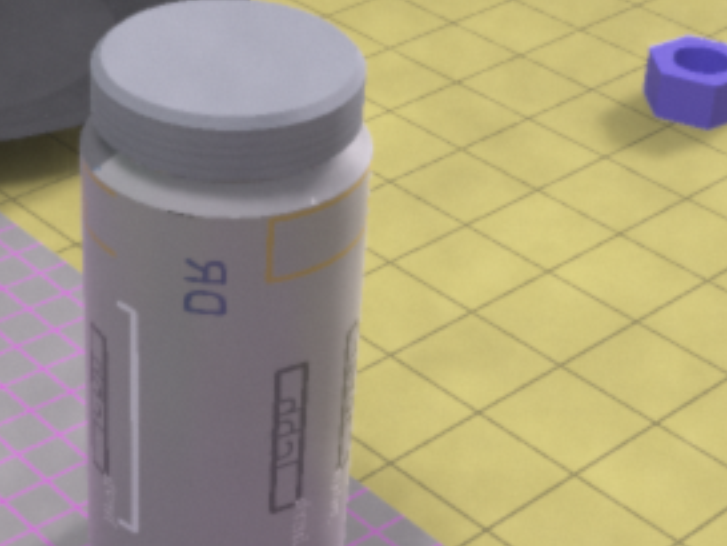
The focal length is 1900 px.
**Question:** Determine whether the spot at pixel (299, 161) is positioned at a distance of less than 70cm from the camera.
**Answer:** Yes.

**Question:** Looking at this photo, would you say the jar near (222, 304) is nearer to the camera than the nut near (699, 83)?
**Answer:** Yes.

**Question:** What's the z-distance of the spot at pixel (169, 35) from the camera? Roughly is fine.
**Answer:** 39cm.

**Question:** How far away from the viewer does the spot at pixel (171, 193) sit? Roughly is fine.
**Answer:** 37cm.

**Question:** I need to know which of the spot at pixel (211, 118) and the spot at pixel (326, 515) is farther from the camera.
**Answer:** The spot at pixel (326, 515).

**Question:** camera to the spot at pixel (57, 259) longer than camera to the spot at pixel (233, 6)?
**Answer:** Yes.

